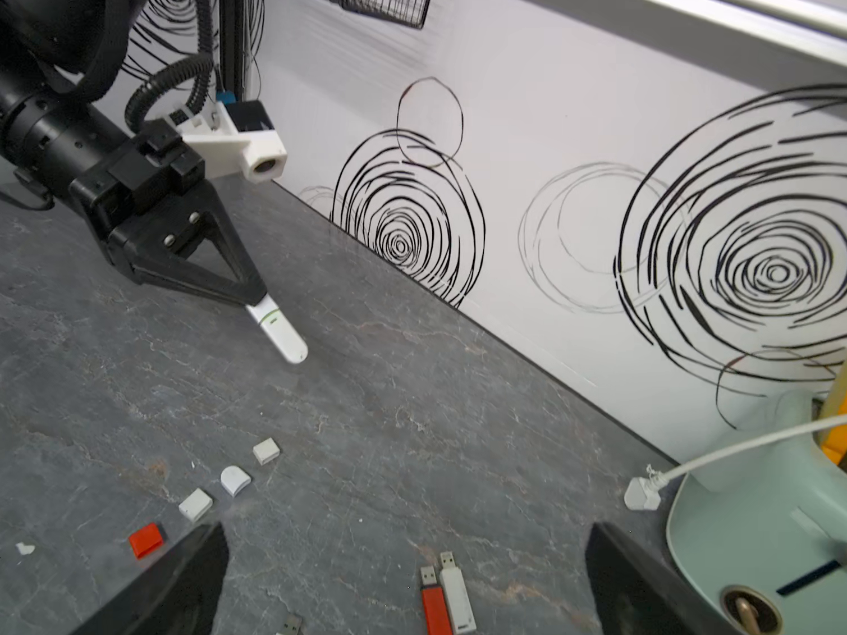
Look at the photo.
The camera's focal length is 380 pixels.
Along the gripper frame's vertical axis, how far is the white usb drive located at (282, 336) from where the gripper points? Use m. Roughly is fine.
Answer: Down: 0.04 metres.
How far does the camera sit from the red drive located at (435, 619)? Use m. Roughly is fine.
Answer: 0.29 metres.
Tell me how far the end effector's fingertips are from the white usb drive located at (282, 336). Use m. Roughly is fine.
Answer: 0.20 metres.
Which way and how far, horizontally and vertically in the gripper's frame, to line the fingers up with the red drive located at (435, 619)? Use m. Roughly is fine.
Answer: Right: 0.02 metres and down: 0.23 metres.
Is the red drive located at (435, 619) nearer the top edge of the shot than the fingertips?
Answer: No.
